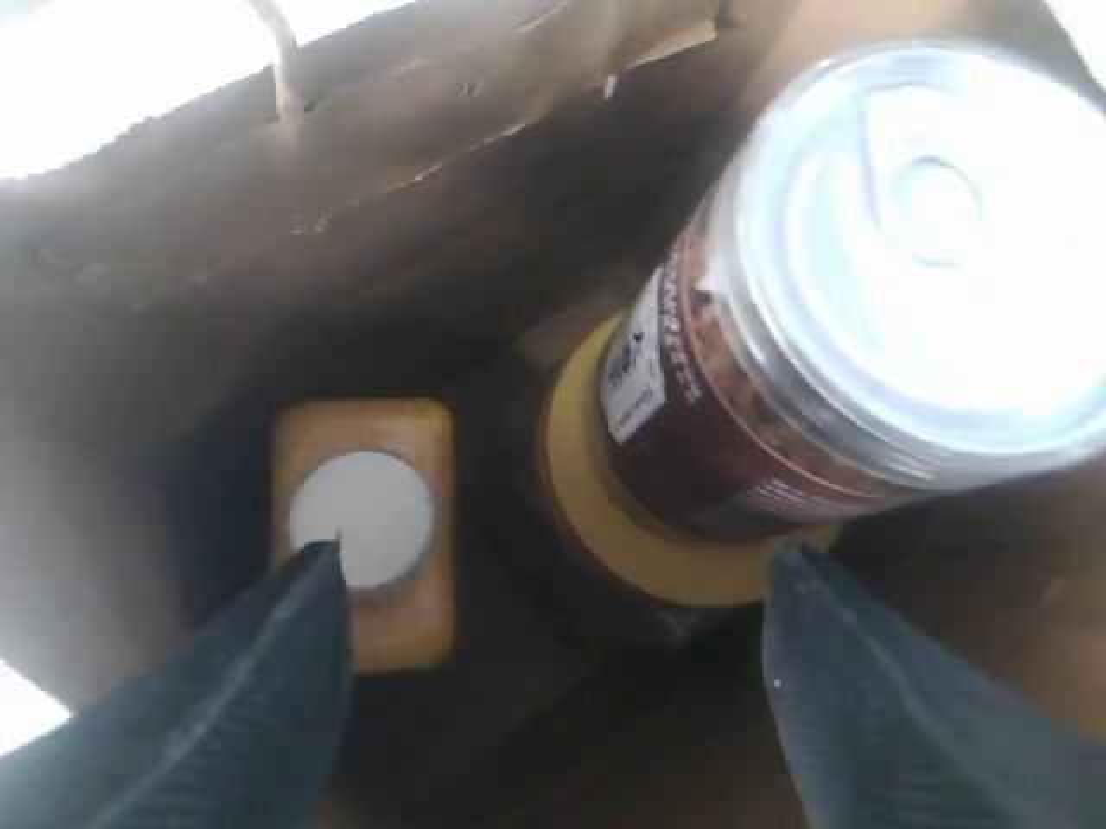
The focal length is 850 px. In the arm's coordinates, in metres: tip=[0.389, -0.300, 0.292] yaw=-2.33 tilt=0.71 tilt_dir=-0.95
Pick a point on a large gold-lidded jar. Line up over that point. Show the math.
Large gold-lidded jar: at (588, 501)
Going straight down, the gripper lands at: (454, 648)
Offset right in the picture ≈ 0.026 m
Offset up in the picture ≈ 0.035 m
Picture right, in the arm's axes = (cos(yaw), sin(yaw)) = (cos(-2.33), sin(-2.33)) = (-0.688, -0.725)
Picture up, in the arm's axes = (-sin(yaw), cos(yaw)) = (0.725, -0.688)
Move = offset right · picture right + offset up · picture up = 0.026 · (-0.688, -0.725) + 0.035 · (0.725, -0.688) = (0.007, -0.043) m
New position = tip + move = (0.389, -0.300) + (0.007, -0.043) = (0.396, -0.343) m
Distance to move = √(0.007² + (-0.043)²) = 0.044 m
Already lined up (within 0.02 m)? 0.044 ≥ 0.02, so no
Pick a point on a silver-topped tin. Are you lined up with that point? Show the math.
Silver-topped tin: at (916, 227)
Going straight down, the gripper lands at: (454, 648)
Offset right in the picture ≈ 0.054 m
Offset up in the picture ≈ 0.057 m
Picture right, in the arm's axes = (cos(yaw), sin(yaw)) = (cos(-2.33), sin(-2.33)) = (-0.688, -0.725)
Picture up, in the arm's axes = (-sin(yaw), cos(yaw)) = (0.725, -0.688)
Move = offset right · picture right + offset up · picture up = 0.054 · (-0.688, -0.725) + 0.057 · (0.725, -0.688) = (0.004, -0.078) m
New position = tip + move = (0.389, -0.300) + (0.004, -0.078) = (0.393, -0.378) m
Distance to move = √(0.004² + (-0.078)²) = 0.078 m
Lined up (within 0.02 m)? 0.078 ≥ 0.02, so no
